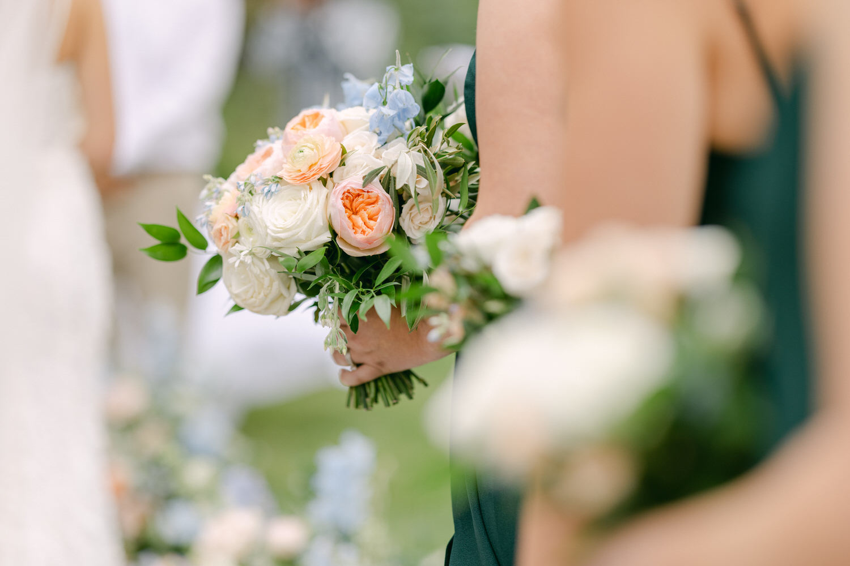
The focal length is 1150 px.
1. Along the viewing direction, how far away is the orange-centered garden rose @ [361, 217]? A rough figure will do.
Approximately 101 cm.
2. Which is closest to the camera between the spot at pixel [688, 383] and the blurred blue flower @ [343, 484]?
The spot at pixel [688, 383].
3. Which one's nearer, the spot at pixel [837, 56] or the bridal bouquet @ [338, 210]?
The spot at pixel [837, 56].
